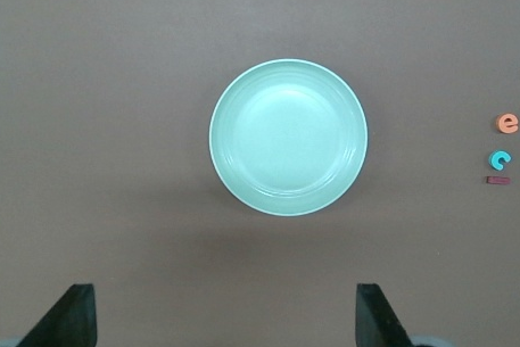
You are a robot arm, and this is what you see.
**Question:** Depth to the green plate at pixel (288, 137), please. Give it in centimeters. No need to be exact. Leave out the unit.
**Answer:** 57

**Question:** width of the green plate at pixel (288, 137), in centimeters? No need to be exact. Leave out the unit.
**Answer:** 20

